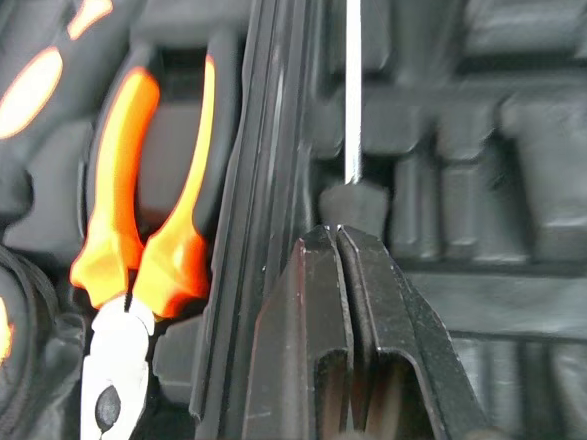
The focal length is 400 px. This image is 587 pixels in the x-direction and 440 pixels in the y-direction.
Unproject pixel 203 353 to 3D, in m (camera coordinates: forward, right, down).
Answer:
(0.104, -0.024, 0.035)

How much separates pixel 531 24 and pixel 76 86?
0.162 m

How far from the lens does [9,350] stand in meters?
0.117

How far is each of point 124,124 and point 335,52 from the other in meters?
0.080

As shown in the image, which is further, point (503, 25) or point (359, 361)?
point (503, 25)

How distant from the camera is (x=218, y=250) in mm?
112

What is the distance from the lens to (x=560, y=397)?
0.093 meters

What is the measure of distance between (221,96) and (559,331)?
0.123m

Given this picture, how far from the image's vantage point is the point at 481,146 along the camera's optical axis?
11.4 cm

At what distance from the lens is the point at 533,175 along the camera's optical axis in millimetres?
108

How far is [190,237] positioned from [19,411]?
69mm

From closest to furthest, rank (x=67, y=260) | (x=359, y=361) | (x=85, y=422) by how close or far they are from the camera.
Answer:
(x=359, y=361), (x=85, y=422), (x=67, y=260)

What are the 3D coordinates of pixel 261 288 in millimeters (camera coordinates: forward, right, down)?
(108, -9, 19)

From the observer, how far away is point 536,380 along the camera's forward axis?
0.316 ft

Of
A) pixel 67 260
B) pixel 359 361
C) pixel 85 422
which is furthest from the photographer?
pixel 67 260

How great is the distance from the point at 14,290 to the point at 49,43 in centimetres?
10.3

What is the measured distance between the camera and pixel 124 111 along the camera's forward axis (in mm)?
141

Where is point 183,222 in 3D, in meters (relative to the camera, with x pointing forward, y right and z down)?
(0.119, -0.033, 0.001)

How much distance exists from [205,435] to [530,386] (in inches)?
3.23

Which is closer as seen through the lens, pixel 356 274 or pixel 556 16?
pixel 356 274

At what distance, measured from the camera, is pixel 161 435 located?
0.350 ft

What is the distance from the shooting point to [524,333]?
0.104 m
